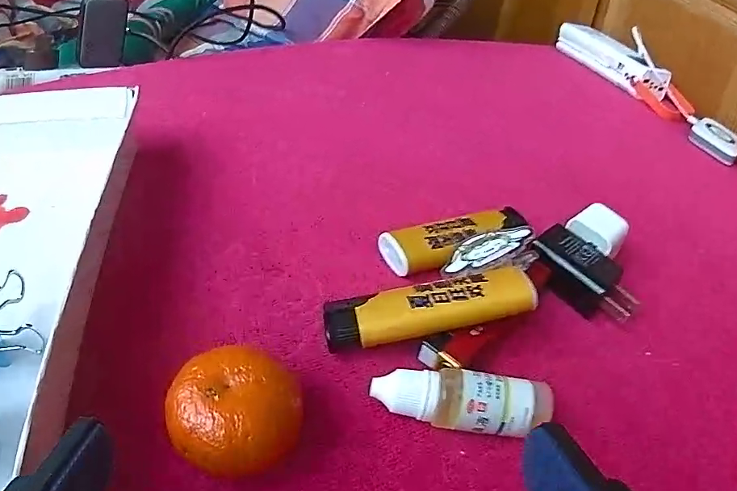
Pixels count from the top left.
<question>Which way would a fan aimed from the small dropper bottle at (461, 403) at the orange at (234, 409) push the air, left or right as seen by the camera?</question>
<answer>left</answer>
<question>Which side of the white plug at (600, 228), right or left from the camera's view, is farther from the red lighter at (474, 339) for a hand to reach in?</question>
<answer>right</answer>
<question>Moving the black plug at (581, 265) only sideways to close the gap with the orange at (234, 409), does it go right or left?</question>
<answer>left</answer>
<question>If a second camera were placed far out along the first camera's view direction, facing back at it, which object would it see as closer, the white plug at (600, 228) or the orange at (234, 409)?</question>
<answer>the white plug</answer>
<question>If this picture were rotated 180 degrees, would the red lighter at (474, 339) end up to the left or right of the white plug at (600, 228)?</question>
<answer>right</answer>
